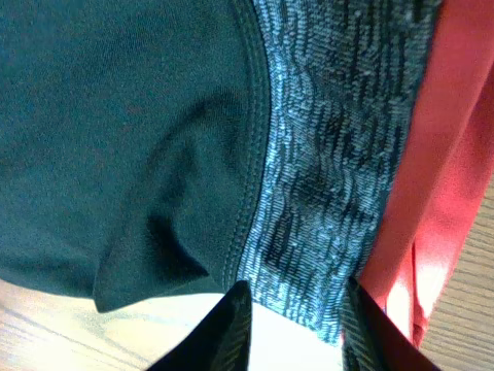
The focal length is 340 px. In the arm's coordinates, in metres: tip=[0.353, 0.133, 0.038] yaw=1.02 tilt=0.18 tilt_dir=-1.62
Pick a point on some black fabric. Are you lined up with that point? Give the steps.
Black fabric: at (120, 83)
Spot straight below the gripper: (317, 211)
Offset right in the image ≈ -0.075 m
Offset up in the image ≈ 0.049 m
Image right, in the arm's axes = (cos(yaw), sin(yaw)) = (cos(1.02), sin(1.02)) = (0.523, 0.852)
Image up, in the arm's axes = (-sin(yaw), cos(yaw)) = (-0.852, 0.523)
Move = offset right · image right + offset up · image up = -0.075 · (0.523, 0.852) + 0.049 · (-0.852, 0.523) = (-0.081, -0.038) m
Goal = tip + move = (0.353, 0.133) + (-0.081, -0.038) = (0.272, 0.095) m
Distance to move = √((-0.081)² + (-0.038)²) = 0.089 m
Lined up (within 0.02 m)? 0.089 ≥ 0.02, so no
